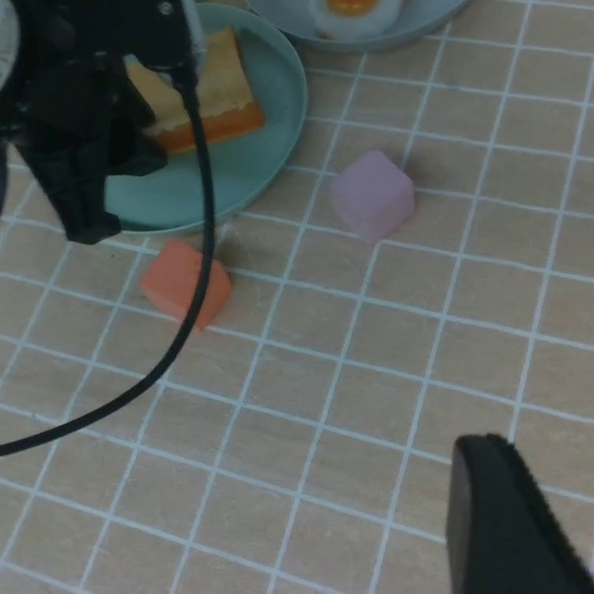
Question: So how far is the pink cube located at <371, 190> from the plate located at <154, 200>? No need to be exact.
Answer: 15 cm

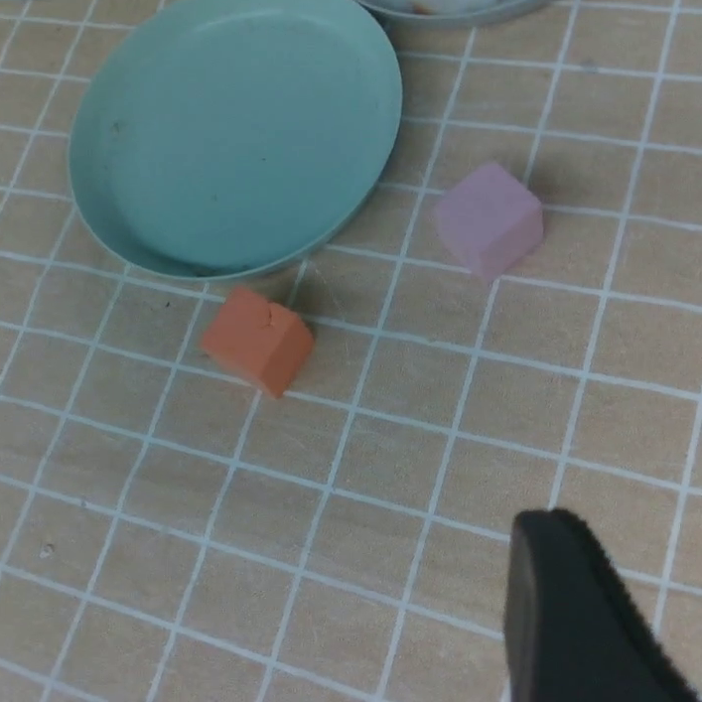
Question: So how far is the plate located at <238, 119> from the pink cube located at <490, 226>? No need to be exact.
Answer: 17 cm

